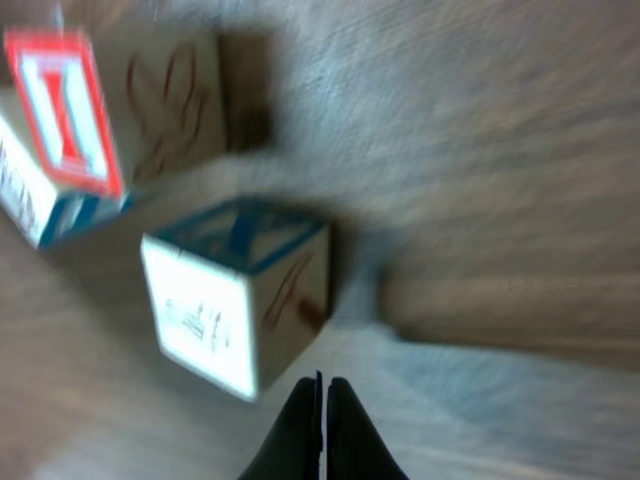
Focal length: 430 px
The straight-line distance between the gripper tips and the cream wooden cube at [119, 91] is 7.4 cm.
